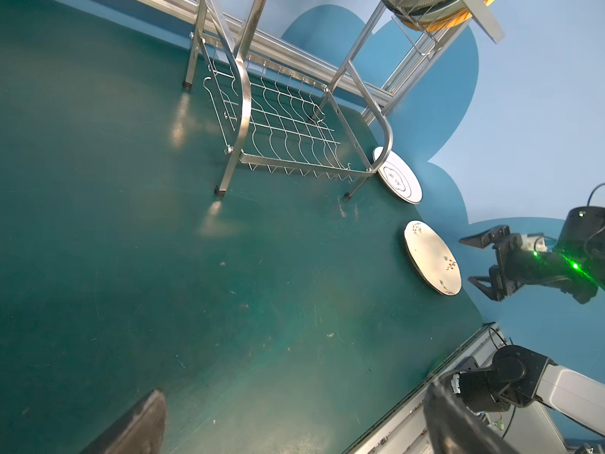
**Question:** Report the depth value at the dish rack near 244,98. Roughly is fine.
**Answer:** Close to 30cm.

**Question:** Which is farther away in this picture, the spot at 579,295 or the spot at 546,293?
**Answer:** The farther one is the spot at 546,293.

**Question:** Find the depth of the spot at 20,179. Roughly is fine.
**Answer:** About 26cm.

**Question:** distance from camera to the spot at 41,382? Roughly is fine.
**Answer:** It's about 19cm away.

